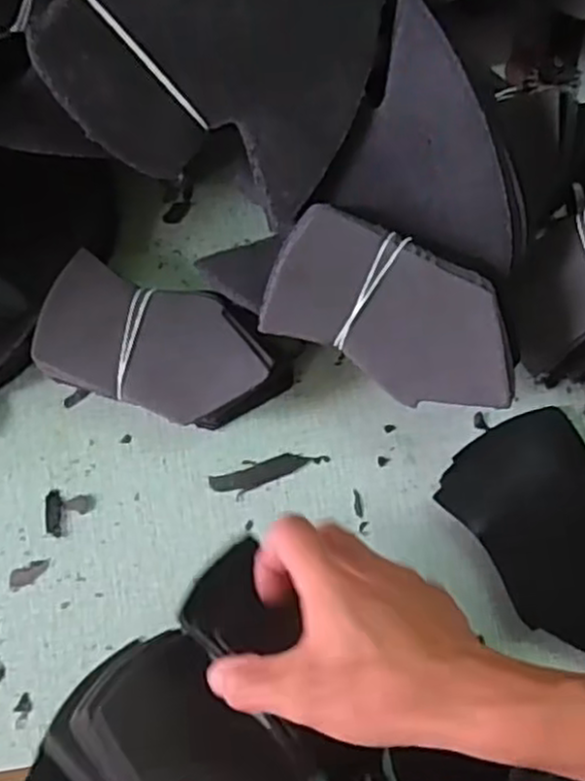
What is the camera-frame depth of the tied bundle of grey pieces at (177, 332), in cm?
45.8
